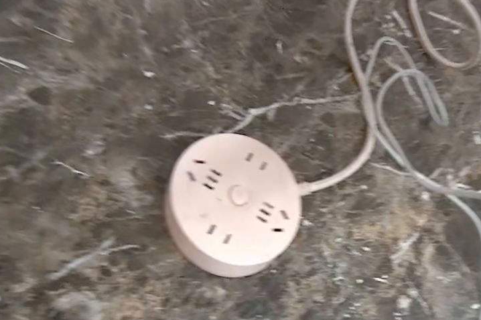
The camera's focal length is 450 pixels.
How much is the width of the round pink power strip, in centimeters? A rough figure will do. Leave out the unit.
10

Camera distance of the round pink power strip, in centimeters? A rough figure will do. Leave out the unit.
34

